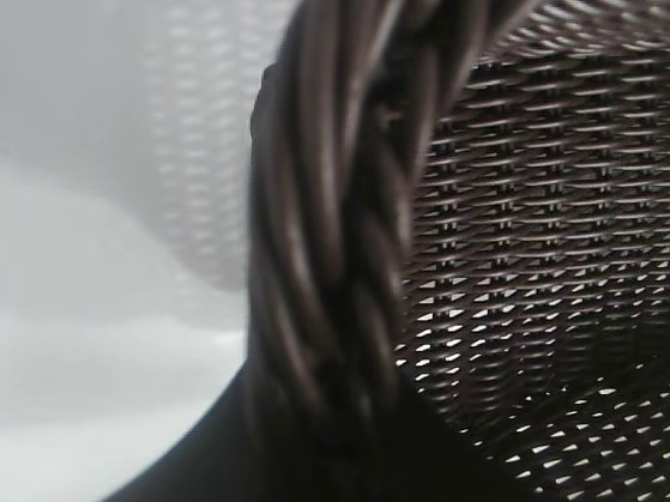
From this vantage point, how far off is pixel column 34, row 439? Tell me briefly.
About 23.4cm from the camera.
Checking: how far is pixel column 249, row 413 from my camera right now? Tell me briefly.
The camera is 8.7cm from pixel column 249, row 413.
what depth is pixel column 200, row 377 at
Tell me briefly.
Close to 25.3cm.
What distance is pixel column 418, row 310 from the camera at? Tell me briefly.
Roughly 21.6cm from the viewpoint.
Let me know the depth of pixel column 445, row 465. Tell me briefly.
It's 7.5cm away.
